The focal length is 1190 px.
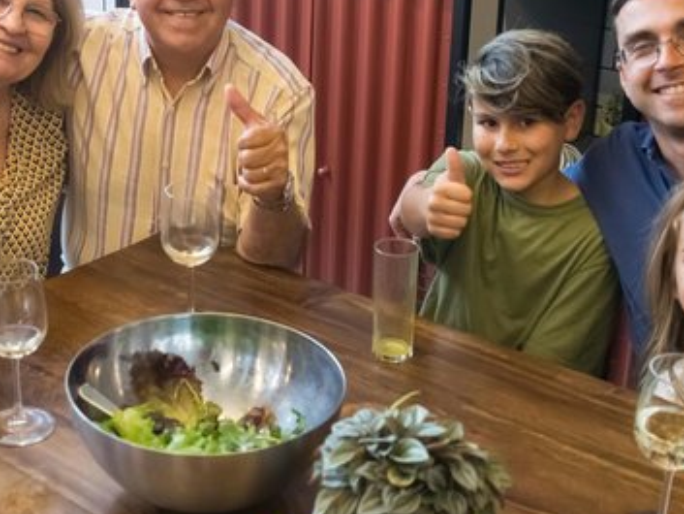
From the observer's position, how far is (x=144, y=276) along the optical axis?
1835 mm

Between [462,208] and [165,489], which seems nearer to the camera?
[165,489]

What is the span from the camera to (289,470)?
4.14 feet

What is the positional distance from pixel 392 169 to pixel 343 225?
0.24 metres

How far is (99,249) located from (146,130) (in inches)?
9.5

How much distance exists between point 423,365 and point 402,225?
18.3 inches

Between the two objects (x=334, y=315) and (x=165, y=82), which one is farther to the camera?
(x=165, y=82)

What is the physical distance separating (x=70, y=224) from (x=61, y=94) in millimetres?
270

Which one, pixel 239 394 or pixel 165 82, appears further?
pixel 165 82

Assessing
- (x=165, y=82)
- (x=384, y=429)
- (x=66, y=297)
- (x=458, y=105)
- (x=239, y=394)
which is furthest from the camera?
(x=458, y=105)

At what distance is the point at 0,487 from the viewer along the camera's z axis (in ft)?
4.32

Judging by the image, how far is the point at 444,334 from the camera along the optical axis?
171 cm

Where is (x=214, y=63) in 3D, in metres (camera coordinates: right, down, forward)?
(-0.23, -0.35, 2.10)

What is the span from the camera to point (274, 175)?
5.94 ft

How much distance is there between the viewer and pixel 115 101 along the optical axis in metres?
2.08

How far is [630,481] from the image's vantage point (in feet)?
4.57

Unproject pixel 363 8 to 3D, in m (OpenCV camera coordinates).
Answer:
(0.05, -0.61, 2.90)

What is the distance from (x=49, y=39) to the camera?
1.93 metres

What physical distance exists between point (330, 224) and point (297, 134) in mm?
1040

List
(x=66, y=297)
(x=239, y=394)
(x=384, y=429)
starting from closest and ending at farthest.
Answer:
(x=384, y=429) < (x=239, y=394) < (x=66, y=297)

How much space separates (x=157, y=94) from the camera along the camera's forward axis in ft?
6.88

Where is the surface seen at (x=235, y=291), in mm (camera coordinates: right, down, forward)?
(-163, 53, 1805)

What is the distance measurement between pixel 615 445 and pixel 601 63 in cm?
185
